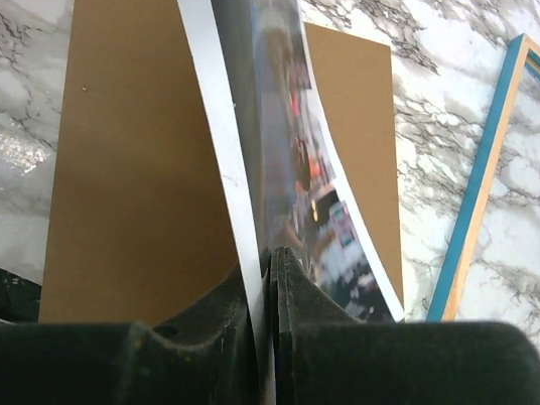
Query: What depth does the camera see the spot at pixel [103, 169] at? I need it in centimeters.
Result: 29.9
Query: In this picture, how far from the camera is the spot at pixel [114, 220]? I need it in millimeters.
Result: 295
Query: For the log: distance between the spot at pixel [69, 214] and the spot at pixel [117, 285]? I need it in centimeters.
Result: 6.1
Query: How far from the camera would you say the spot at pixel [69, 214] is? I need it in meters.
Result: 0.285
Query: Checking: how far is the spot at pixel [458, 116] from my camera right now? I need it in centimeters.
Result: 45.3
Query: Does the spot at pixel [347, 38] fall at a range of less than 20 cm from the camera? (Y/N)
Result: N.
